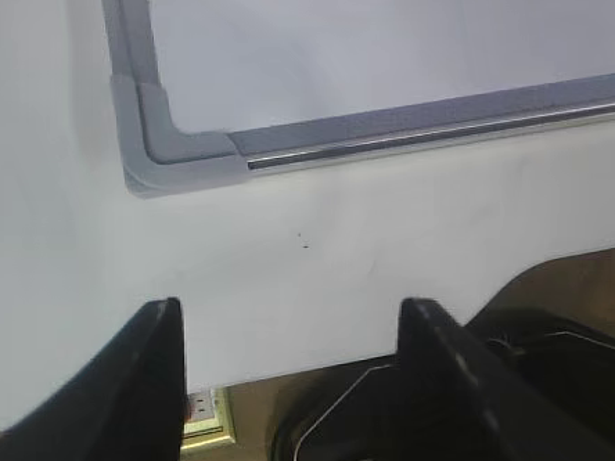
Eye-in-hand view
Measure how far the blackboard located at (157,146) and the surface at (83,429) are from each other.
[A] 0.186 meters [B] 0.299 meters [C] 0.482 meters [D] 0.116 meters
A
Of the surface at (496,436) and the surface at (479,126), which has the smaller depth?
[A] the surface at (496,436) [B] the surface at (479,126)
A
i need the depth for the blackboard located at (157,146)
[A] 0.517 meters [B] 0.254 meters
B
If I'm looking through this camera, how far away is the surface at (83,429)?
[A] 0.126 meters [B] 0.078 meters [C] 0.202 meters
B
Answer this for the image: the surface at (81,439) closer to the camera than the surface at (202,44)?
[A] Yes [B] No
A
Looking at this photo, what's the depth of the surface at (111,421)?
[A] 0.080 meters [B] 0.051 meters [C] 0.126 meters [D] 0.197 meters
A
